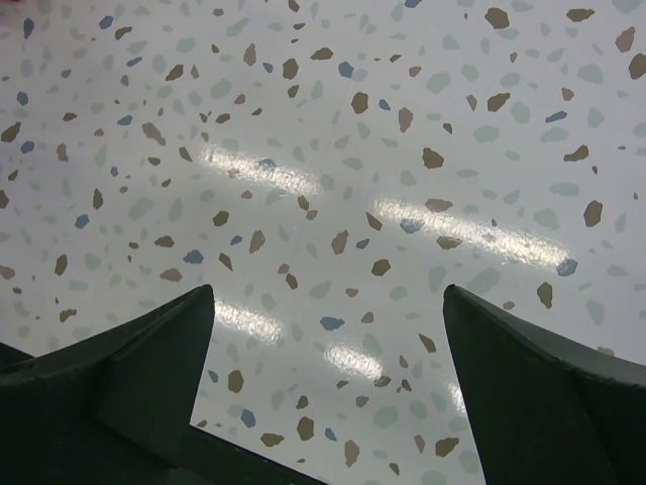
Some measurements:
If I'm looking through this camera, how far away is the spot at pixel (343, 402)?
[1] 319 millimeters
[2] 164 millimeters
1
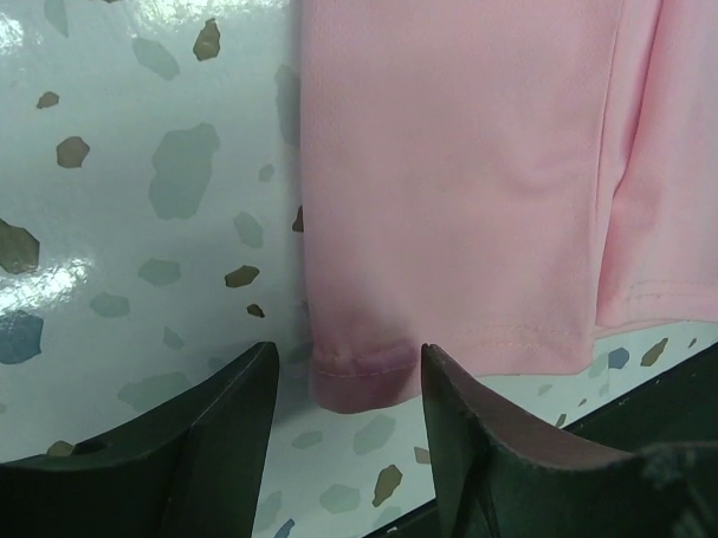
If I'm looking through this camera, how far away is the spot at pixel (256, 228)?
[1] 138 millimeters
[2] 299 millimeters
1
